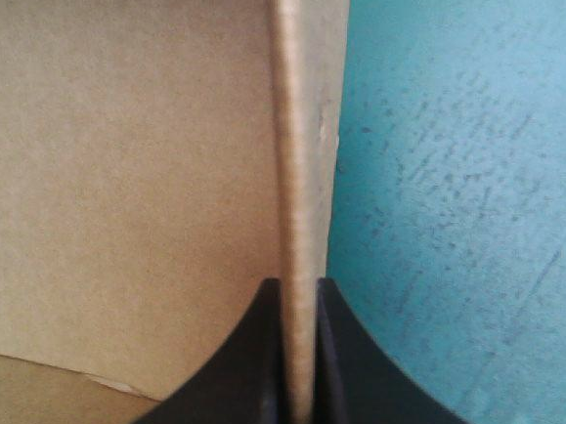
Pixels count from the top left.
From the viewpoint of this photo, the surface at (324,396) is 0.084 meters away.
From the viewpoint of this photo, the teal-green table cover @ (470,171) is 0.243 meters away.
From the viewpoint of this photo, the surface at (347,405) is 0.070 meters away.
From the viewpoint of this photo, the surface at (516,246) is 0.237 meters away.
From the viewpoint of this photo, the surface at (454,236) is 0.244 meters away.
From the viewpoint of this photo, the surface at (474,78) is 0.244 meters away.
